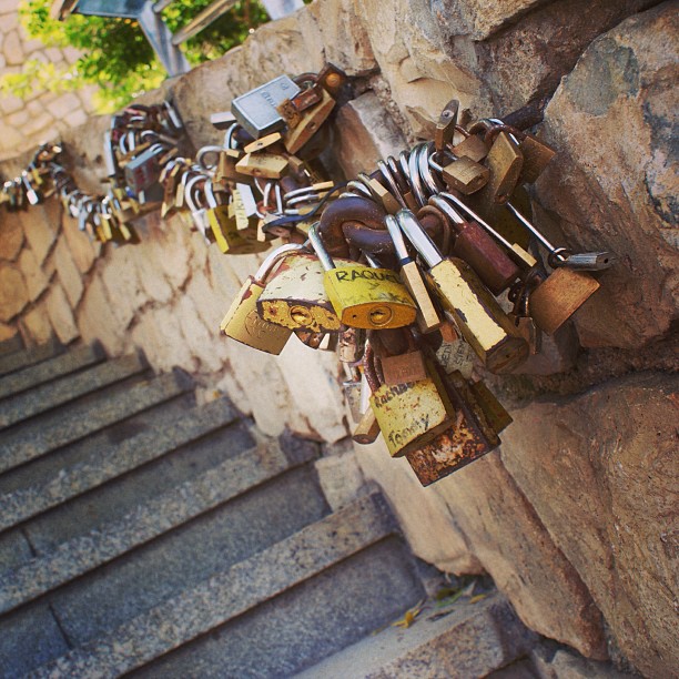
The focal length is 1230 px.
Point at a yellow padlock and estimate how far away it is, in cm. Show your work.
Location: (364, 292)
Endpoints: (308, 239), (409, 324)
Size in pixels = sqrt((409 - 308)**2 + (324 - 239)**2) = 132 px
True size ~ 7.4 cm
Depth = focal length * true size / size in pixels = 1230 * 7.4 / 132 = 69.0 cm
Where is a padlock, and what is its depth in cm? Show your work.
Location: (468, 303)
Endpoints: (399, 212), (516, 366)
Size in pixels = sqrt((516 - 399)**2 + (366 - 212)**2) = 193 px
True size ~ 10.6 cm
Depth = focal length * true size / size in pixels = 1230 * 10.6 / 193 = 67.6 cm
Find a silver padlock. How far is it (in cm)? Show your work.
Location: (264, 105)
Endpoints: (243, 125), (293, 80)
Size in pixels = sqrt((293 - 243)**2 + (125 - 80)**2) = 67 px
True size ~ 5.2 cm
Depth = focal length * true size / size in pixels = 1230 * 5.2 / 67 = 95.5 cm
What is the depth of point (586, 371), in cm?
85.9
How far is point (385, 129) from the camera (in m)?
0.94
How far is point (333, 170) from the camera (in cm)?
102.5
